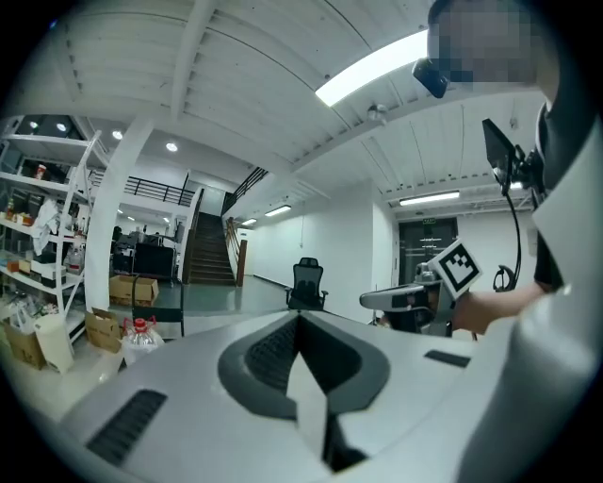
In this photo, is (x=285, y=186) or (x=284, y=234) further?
(x=284, y=234)

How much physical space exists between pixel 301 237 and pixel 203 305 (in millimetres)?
2813

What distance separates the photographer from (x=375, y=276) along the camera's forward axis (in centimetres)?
246.1

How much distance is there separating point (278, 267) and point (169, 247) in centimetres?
305.1

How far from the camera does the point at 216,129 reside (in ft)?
5.13

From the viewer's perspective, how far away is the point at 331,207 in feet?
10.75

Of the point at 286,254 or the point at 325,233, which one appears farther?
the point at 286,254

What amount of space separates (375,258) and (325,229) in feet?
4.33

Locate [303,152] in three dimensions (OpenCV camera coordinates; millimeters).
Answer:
(76, -1489, 2127)

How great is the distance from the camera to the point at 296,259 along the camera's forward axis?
3.93 meters

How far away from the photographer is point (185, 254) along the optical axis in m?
2.78

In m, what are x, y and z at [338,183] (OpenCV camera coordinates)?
(0.866, -1.291, 2.934)

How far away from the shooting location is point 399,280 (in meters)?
4.05

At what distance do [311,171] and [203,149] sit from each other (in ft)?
19.02

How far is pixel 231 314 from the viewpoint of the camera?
1.79m

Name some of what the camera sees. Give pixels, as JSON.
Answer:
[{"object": "jug", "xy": [139, 339]}]

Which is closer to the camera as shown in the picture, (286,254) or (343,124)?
(343,124)

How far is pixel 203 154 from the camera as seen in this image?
533.4cm
